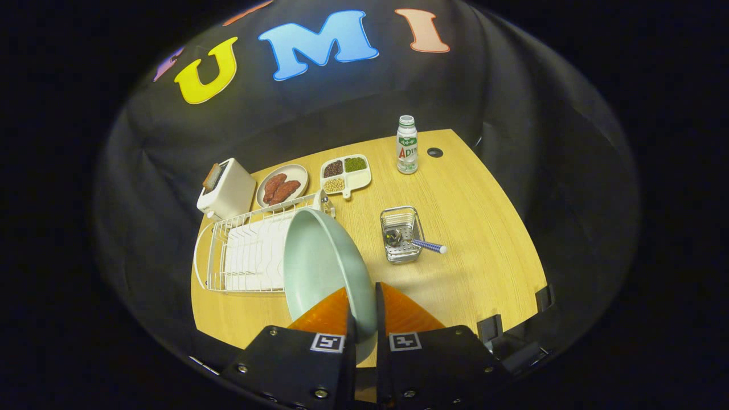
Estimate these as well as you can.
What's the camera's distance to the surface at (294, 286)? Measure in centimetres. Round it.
22

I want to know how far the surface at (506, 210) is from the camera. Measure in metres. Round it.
0.42

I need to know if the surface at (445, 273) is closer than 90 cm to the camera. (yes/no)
Yes

